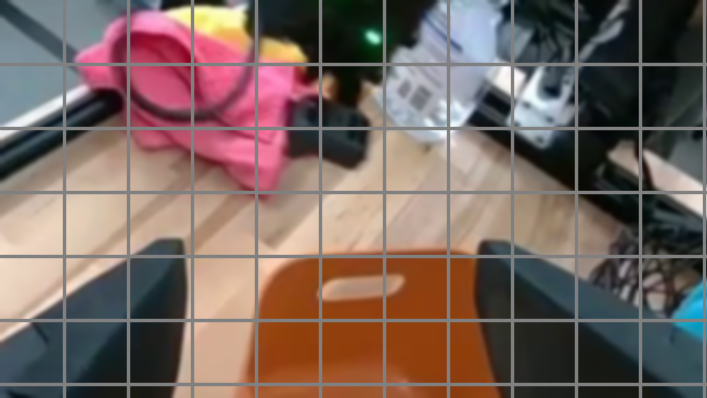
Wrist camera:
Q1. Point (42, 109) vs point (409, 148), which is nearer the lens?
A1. point (42, 109)

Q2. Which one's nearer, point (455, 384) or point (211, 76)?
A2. point (455, 384)

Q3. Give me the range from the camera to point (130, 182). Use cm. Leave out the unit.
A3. 53.4

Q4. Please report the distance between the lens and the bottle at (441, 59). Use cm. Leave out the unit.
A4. 68.2

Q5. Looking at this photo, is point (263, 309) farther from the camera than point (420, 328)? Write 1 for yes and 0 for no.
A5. 0

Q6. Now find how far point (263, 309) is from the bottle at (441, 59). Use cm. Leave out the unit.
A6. 38.1

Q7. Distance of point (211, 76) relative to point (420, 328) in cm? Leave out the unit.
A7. 29.4

